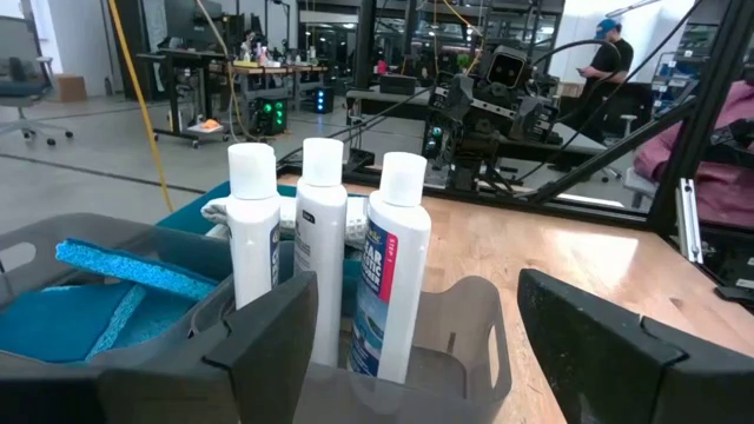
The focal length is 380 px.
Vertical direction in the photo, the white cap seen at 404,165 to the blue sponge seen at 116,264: down.
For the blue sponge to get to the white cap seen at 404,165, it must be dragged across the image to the right.
